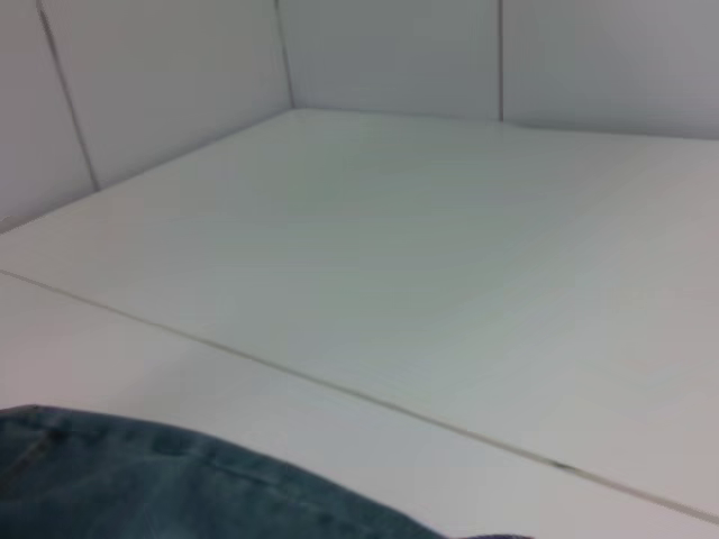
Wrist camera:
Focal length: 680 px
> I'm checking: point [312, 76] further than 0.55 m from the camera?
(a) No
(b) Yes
(b) Yes
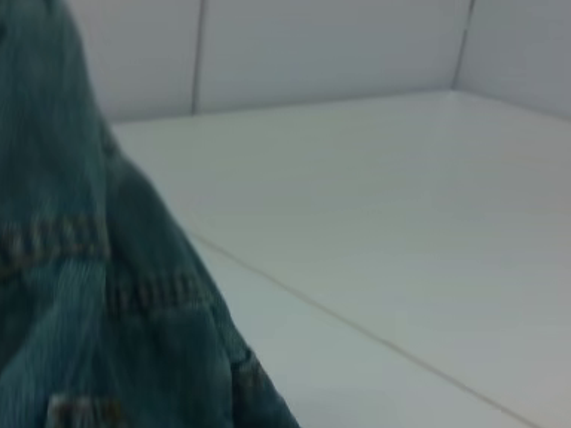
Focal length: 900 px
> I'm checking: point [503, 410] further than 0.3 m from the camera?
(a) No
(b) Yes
(b) Yes
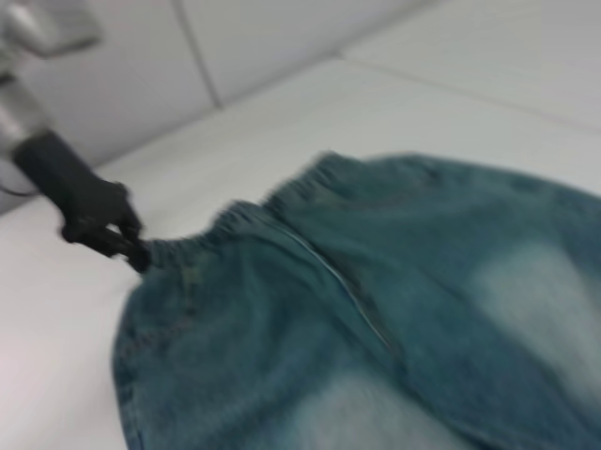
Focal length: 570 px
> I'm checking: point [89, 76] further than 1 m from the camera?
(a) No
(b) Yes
(a) No
